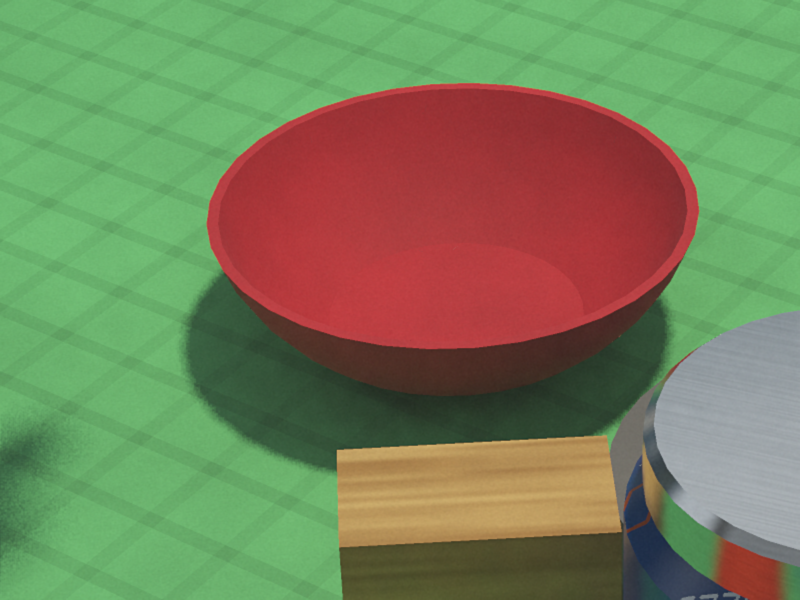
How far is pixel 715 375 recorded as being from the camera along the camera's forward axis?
0.53 meters

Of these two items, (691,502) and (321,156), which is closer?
(691,502)

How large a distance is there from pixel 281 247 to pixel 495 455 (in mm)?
152

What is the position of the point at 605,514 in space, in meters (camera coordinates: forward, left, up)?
(0.593, -0.043, -0.045)

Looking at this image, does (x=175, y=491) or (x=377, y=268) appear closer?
(x=175, y=491)

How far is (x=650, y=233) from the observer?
735mm

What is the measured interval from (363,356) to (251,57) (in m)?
0.21

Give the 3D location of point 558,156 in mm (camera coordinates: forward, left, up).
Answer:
(765, -43, 39)

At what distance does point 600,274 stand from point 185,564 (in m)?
0.15

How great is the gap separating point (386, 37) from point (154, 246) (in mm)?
131

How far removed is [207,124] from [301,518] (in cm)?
19.0

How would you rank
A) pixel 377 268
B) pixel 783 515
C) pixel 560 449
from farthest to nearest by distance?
pixel 377 268 > pixel 560 449 > pixel 783 515

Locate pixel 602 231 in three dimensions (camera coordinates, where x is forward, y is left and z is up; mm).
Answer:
(751, -54, 18)

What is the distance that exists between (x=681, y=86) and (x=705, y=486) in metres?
0.35

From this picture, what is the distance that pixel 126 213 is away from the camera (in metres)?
0.80

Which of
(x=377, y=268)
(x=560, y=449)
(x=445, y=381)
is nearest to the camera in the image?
(x=560, y=449)

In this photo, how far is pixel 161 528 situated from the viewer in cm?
67.7

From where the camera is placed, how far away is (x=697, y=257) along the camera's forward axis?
0.76 metres

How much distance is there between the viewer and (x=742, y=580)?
1.619 ft

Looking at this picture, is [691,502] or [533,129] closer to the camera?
[691,502]

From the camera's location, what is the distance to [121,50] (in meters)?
0.87

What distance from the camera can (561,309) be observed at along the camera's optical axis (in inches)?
29.09

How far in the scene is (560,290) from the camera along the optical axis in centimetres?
74.6
